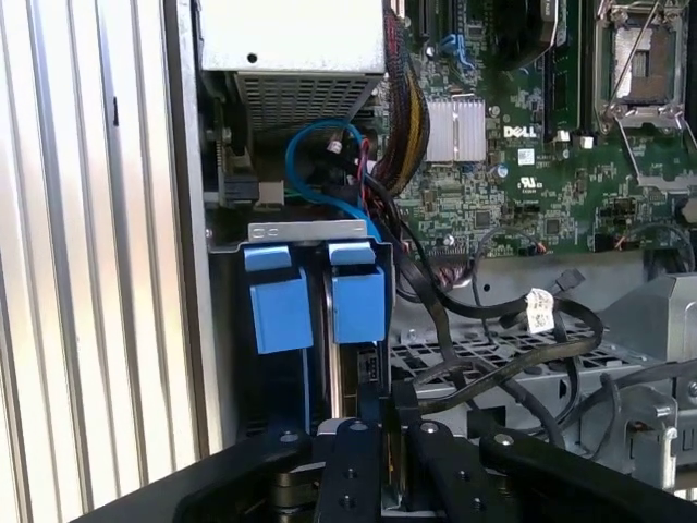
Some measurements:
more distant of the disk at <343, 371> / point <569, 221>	point <569, 221>
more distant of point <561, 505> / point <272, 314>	point <272, 314>
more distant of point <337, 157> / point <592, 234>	point <592, 234>
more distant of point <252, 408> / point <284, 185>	point <252, 408>
